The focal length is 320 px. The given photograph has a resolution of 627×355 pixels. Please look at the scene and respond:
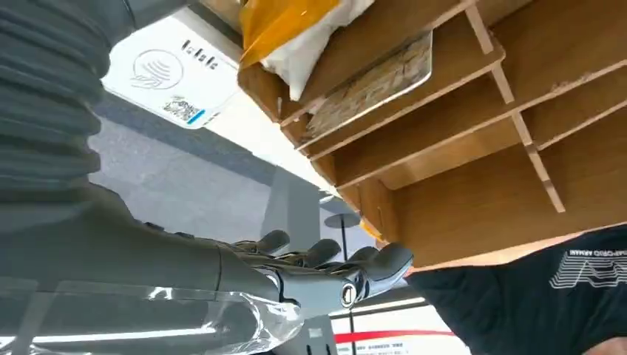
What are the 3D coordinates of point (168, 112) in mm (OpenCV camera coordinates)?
(-104, -49, 227)

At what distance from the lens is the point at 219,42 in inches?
7.41

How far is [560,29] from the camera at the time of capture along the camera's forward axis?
12.7 centimetres

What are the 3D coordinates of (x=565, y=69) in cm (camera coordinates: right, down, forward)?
(9.6, -4.3, 12.1)

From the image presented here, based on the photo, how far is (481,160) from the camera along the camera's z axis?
0.200 meters

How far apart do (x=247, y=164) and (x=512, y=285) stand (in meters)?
1.460

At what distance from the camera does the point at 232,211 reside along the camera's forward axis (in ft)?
7.870

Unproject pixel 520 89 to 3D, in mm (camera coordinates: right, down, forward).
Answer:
(84, -37, 129)

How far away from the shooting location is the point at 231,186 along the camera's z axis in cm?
205.0

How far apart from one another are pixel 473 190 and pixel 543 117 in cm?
6.3

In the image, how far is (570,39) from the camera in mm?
123

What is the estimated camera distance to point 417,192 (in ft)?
0.716

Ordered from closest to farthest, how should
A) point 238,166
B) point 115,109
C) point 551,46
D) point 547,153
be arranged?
1. point 551,46
2. point 547,153
3. point 115,109
4. point 238,166

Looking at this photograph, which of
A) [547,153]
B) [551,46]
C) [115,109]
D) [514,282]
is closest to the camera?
[551,46]

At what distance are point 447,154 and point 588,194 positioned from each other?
73 mm

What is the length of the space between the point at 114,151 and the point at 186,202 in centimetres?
67.5

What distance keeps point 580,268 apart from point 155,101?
2.707 ft

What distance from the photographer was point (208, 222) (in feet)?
8.395

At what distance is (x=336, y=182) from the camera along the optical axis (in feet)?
0.608

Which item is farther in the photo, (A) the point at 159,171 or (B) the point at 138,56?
(A) the point at 159,171

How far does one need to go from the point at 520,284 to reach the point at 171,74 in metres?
0.717

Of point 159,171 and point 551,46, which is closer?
point 551,46

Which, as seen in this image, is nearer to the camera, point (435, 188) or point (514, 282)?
point (435, 188)
